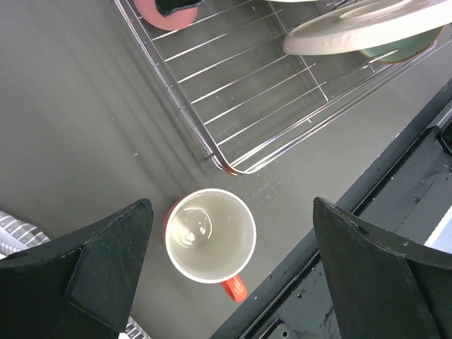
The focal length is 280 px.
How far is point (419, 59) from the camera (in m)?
0.49
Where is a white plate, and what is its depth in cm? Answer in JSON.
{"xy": [368, 24], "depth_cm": 24.6}
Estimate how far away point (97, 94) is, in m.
0.32
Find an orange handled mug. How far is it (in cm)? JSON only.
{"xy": [209, 233], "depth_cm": 33.5}
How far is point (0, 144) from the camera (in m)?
0.29
